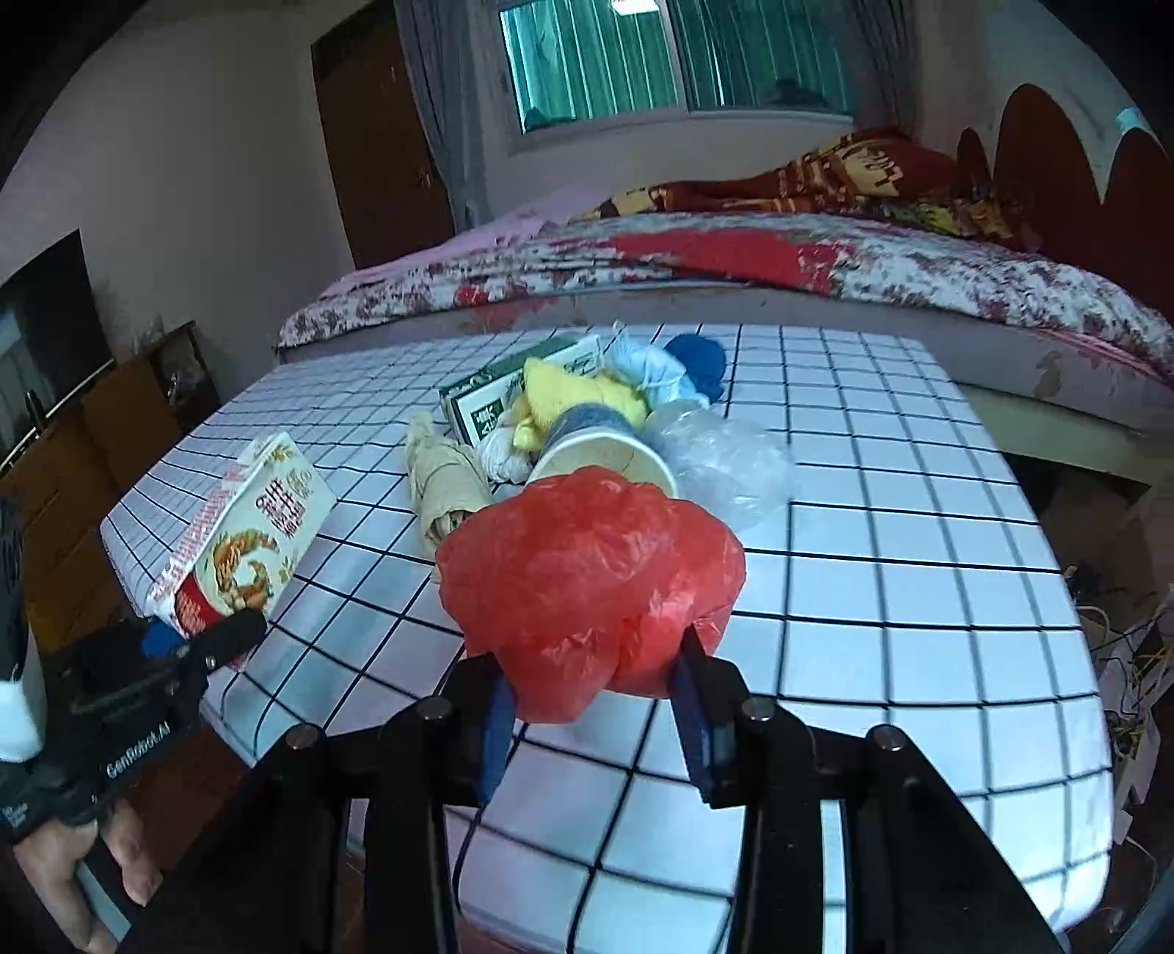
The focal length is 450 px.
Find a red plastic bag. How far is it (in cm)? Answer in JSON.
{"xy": [580, 577], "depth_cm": 10.3}
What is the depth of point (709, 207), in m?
1.044
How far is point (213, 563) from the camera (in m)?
0.143
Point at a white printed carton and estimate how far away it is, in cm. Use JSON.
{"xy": [234, 558], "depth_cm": 15.4}
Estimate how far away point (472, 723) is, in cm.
7.4
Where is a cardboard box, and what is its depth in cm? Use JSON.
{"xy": [478, 398], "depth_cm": 30.2}
